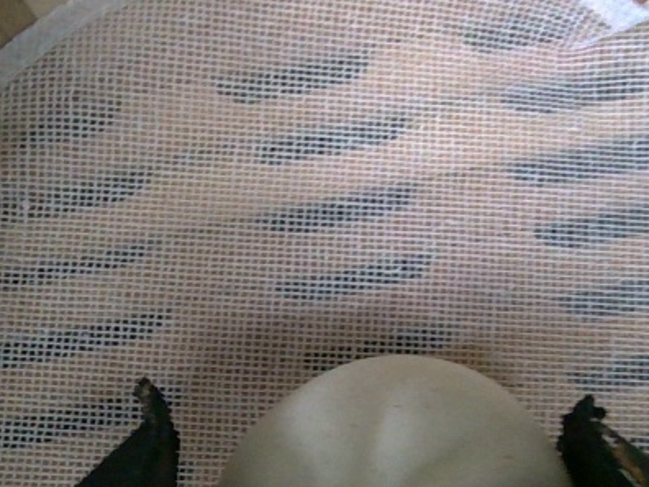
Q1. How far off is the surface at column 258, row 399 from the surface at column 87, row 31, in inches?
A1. About 2.7 in.

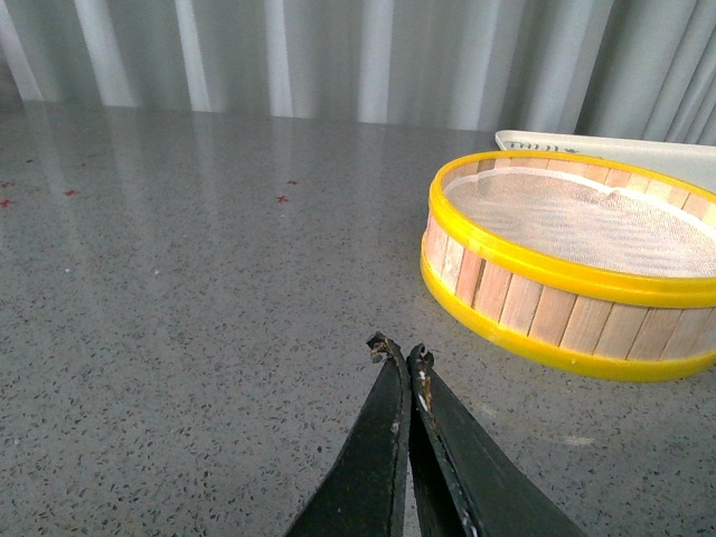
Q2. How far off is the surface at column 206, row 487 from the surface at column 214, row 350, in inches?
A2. About 3.4 in.

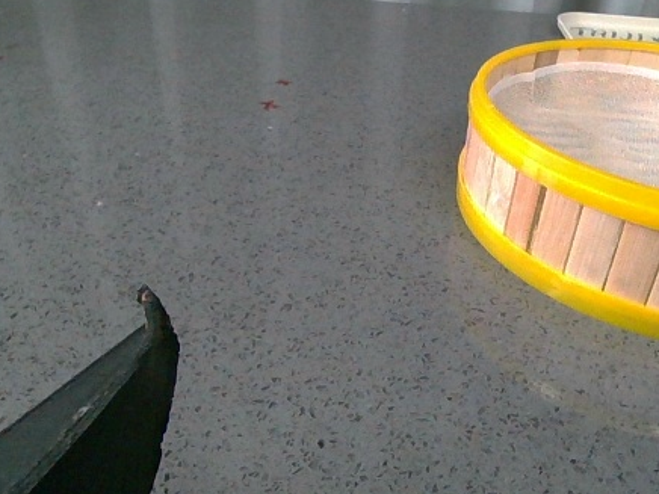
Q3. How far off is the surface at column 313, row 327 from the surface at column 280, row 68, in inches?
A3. About 12.9 in.

